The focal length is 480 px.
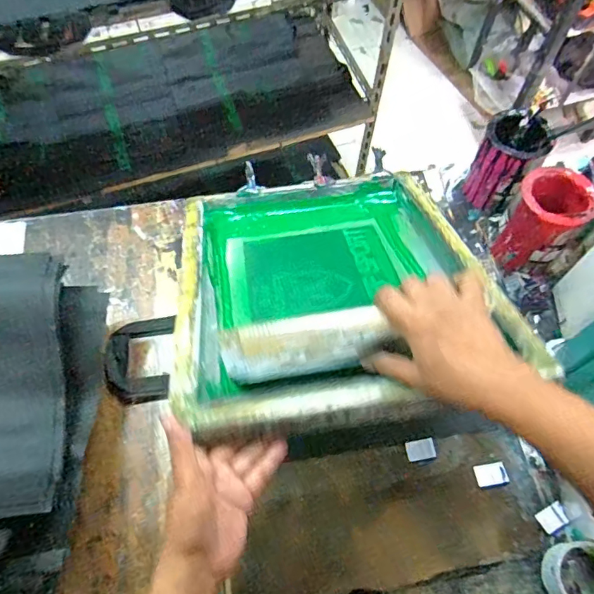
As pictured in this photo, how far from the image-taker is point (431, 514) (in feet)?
2.131

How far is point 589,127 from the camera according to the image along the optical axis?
83.29 inches

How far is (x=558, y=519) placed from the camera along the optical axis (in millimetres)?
648

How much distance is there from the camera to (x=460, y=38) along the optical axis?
209.1 cm

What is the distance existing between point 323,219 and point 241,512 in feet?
1.726

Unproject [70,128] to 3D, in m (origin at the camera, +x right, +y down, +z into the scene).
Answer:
(-0.658, -0.489, 1.393)

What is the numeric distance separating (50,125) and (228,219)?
855 mm

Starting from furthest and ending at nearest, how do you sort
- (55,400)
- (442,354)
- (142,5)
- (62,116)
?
(62,116), (142,5), (55,400), (442,354)

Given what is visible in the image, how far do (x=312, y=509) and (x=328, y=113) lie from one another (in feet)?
4.341

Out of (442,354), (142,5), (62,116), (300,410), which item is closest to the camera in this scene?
(442,354)

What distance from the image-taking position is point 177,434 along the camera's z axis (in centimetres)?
39.2

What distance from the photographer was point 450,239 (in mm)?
702

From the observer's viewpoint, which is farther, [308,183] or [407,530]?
[308,183]

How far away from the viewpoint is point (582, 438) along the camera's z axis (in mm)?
377

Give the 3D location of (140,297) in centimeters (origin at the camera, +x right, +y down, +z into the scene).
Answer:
(-27.0, 0.0, 82.3)

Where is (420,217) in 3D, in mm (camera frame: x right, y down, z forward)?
(207, -134, 804)

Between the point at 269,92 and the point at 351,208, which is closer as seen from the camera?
the point at 351,208

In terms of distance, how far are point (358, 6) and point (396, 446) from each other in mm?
2539

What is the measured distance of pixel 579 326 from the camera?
0.712 metres

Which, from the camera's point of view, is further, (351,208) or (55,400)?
(351,208)

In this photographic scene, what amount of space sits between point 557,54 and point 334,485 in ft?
5.657

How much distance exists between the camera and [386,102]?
8.430 feet

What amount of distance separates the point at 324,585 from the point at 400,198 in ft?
1.994
